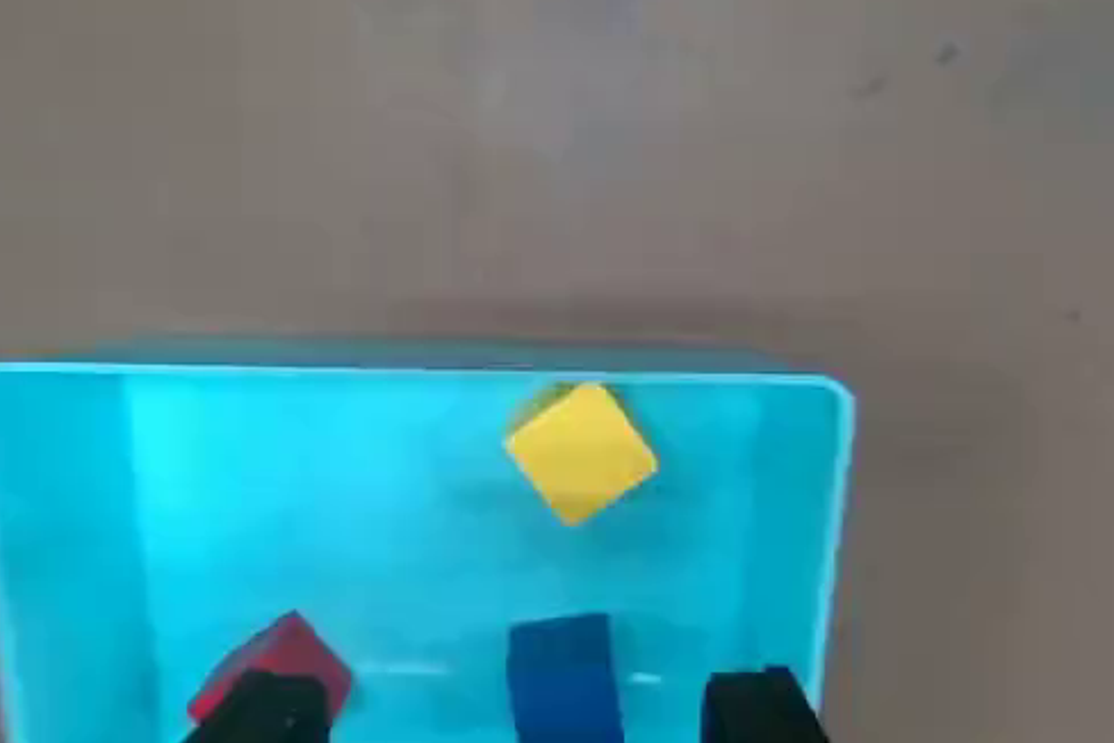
Putting the red block @ (288, 648) into the spot the blue block @ (561, 666) currently occupies means moving it which way in the image, right or left?
right
Suppose the blue block @ (561, 666) gets towed away from the red block @ (288, 648). Which side of the blue block @ (561, 666) is at the front, right or left?
right
If the items were listed from top to bottom as they appear in the image, would the red block @ (288, 648) come after the yellow block @ (577, 445)?
yes
